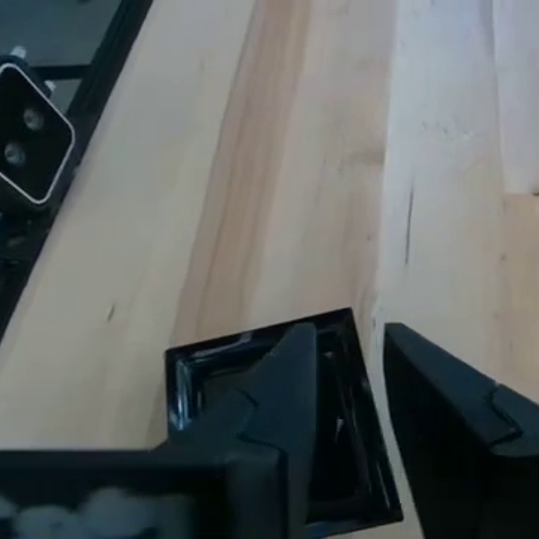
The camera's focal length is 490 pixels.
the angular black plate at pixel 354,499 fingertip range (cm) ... 5
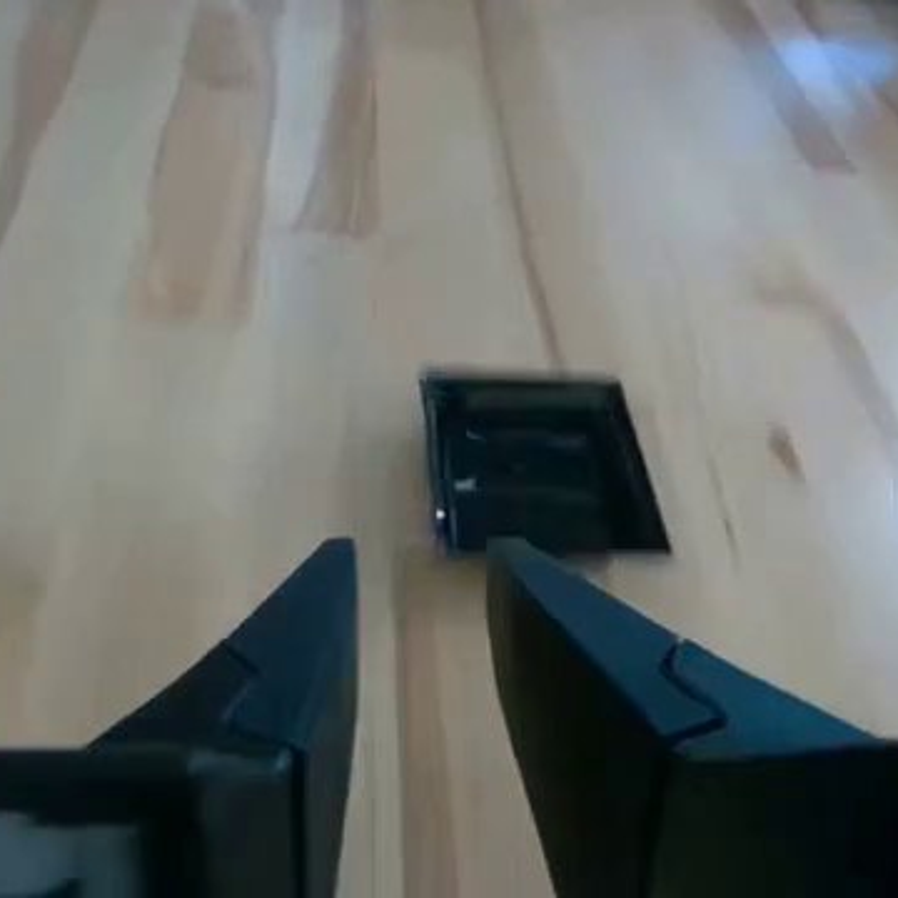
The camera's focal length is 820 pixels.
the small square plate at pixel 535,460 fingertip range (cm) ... 13
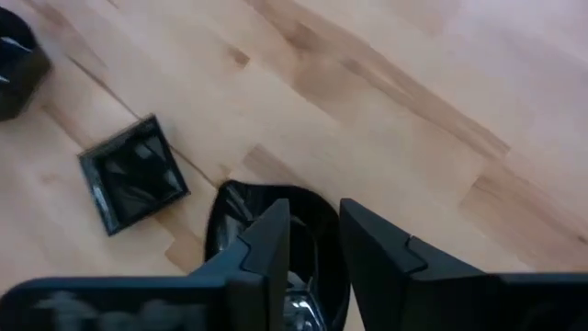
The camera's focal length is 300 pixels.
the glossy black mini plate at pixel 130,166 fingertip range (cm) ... 16
